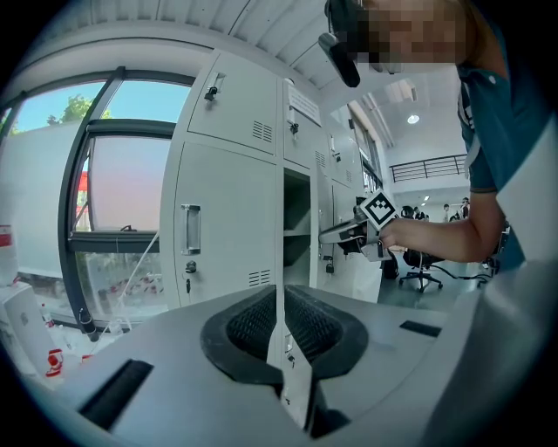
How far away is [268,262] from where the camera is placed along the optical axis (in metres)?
0.378

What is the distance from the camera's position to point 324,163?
57.2 centimetres

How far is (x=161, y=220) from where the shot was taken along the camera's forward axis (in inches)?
8.79

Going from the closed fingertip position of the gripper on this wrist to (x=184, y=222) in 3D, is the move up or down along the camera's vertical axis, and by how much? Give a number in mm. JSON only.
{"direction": "up", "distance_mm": 51}

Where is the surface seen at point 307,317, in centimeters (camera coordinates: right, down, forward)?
(1.9, 6.2, 7.3)

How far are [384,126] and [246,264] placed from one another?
23.014ft

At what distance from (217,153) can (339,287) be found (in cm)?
78.6

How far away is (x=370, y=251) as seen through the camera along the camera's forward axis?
0.270 m

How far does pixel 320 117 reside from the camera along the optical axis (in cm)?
58.9

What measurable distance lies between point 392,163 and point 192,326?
297.07 inches

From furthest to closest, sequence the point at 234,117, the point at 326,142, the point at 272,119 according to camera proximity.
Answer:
1. the point at 326,142
2. the point at 272,119
3. the point at 234,117

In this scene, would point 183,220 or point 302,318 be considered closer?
point 302,318

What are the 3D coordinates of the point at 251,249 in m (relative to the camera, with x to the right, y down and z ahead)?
(-0.074, 0.076, 0.348)

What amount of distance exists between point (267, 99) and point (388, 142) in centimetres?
750.5

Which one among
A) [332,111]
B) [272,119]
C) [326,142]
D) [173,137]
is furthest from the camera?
[332,111]

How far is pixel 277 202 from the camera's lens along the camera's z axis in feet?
1.326

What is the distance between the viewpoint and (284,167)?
42.7 centimetres

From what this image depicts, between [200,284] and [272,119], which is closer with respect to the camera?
[200,284]

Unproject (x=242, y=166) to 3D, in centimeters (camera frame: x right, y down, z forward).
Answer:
(-9.8, -15.0, 33.7)

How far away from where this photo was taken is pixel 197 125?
260 mm

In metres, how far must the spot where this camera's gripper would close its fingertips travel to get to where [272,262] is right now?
0.288

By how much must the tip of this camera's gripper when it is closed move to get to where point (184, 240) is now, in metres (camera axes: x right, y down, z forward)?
(-0.214, -0.011, 0.141)

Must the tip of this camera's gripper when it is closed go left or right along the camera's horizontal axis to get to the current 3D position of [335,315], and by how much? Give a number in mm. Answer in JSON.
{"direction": "right", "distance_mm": 22}

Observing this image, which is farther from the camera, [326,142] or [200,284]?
[326,142]

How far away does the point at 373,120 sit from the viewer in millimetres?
3711

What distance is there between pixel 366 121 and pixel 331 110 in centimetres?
404.6

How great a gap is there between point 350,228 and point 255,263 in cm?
26.4
